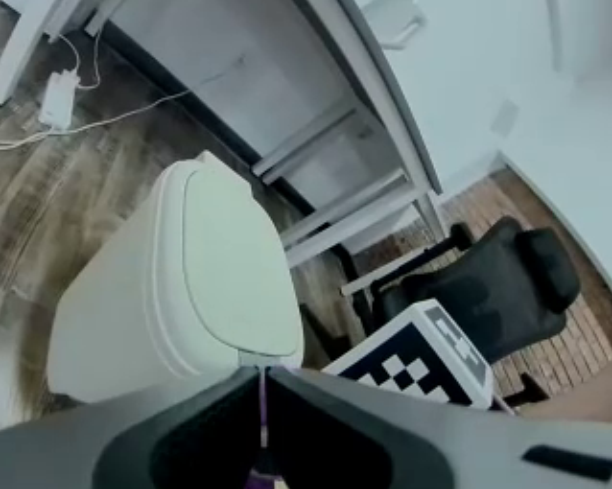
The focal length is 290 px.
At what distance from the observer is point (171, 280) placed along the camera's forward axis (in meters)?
0.228

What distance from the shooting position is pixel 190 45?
106.7 centimetres

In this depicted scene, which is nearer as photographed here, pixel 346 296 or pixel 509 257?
pixel 509 257

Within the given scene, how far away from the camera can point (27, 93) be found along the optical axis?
514 millimetres

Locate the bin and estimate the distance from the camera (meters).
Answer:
[175, 294], 0.223 meters

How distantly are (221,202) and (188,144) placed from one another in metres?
0.987

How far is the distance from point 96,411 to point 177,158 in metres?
1.134

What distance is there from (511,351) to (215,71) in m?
1.739

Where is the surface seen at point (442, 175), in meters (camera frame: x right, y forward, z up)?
(1.005, 2.049, 0.493)

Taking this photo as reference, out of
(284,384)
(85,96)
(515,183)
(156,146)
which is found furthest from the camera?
(515,183)

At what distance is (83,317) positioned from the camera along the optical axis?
31.7 cm

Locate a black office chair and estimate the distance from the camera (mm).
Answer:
(494, 275), 1096 mm

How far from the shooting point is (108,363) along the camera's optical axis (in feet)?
0.832

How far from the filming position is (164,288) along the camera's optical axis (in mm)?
224

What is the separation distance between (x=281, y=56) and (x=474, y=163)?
1.563m

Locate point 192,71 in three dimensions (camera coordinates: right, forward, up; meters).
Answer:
(-0.512, 1.164, 0.813)

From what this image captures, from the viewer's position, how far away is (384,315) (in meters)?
0.787

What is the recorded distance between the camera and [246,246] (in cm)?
34.7

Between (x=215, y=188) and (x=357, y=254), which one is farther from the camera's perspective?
(x=357, y=254)
